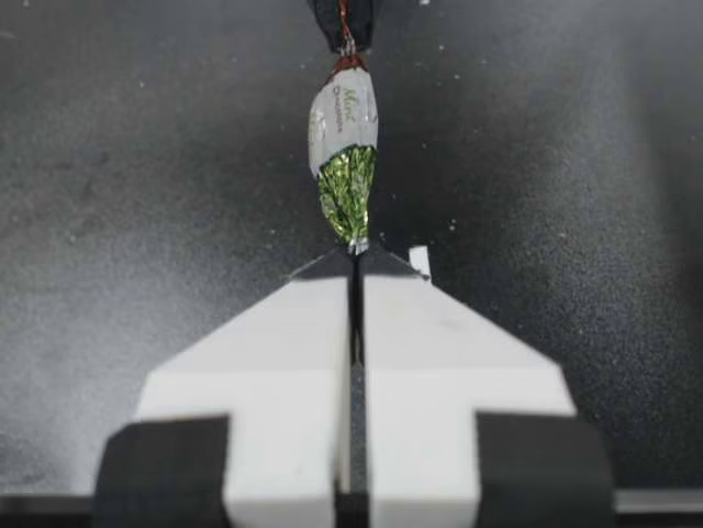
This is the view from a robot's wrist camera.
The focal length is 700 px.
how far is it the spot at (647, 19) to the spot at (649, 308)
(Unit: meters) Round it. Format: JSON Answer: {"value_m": 0.18}
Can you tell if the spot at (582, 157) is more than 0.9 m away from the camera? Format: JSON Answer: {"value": false}
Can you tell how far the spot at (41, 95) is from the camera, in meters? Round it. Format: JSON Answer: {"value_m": 0.45}
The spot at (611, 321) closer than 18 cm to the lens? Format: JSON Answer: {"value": false}
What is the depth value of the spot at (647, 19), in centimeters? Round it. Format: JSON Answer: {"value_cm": 41}
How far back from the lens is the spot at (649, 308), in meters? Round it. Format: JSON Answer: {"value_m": 0.33}
